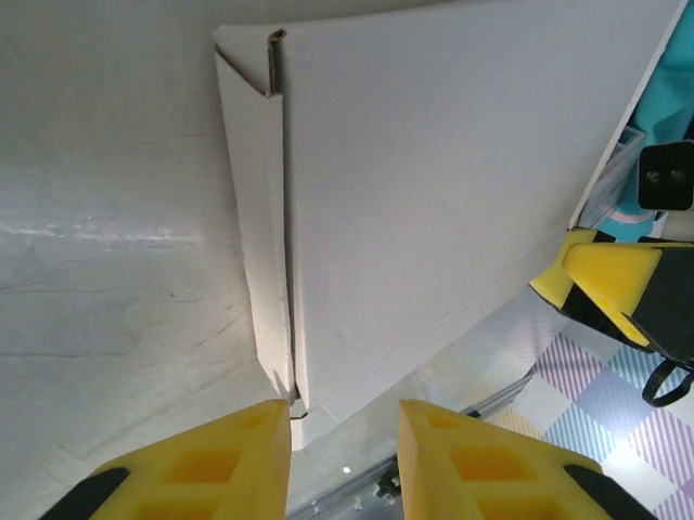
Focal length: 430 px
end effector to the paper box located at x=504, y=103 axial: 7.3cm.
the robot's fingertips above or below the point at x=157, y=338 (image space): Below.
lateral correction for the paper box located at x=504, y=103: Right: 5.1cm.
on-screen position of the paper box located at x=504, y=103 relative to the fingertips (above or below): Above.
